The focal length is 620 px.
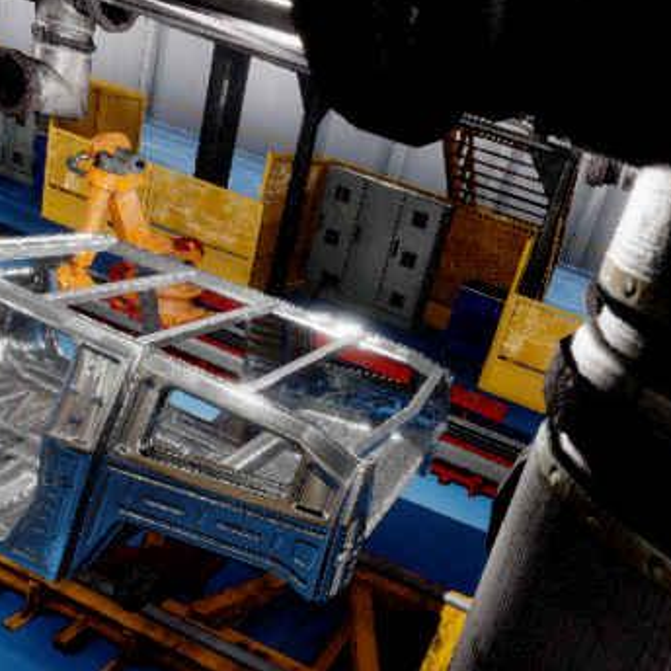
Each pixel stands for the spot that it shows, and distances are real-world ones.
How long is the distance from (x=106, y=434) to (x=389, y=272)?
7771 millimetres

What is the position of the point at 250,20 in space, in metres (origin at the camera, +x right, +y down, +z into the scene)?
(-0.39, -1.58, 3.35)

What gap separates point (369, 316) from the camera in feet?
35.8

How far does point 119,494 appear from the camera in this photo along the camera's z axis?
10.5 feet

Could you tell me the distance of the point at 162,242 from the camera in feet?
23.5

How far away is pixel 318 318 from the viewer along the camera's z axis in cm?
433

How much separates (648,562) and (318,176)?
11115 millimetres

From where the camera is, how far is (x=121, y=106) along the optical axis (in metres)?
12.4

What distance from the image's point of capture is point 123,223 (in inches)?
270

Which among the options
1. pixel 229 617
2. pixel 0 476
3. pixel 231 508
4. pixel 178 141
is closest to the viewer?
pixel 231 508

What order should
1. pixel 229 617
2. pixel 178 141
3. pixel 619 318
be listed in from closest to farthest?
1. pixel 619 318
2. pixel 229 617
3. pixel 178 141

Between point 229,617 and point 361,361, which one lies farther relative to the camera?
point 361,361

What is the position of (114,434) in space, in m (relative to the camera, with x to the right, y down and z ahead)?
(-1.03, 0.49, 3.26)

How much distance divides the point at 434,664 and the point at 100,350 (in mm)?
2648

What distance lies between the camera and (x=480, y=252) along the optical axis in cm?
1054

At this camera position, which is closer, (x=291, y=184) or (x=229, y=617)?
(x=229, y=617)

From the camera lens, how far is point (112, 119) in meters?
12.3

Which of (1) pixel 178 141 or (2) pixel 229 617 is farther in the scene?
(1) pixel 178 141

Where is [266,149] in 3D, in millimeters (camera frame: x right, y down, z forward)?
(-2684, -7874, 27929)

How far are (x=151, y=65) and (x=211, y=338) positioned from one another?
25150 millimetres

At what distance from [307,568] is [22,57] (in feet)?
18.6

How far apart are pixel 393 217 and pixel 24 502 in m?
7.32

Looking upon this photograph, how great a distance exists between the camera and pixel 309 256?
11202 mm
